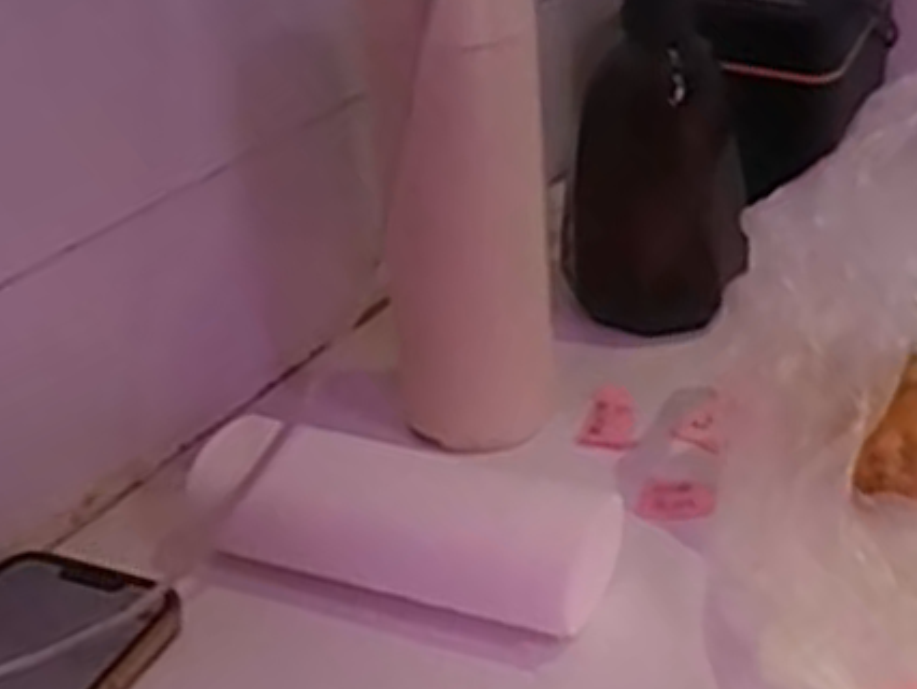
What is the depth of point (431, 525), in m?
0.46
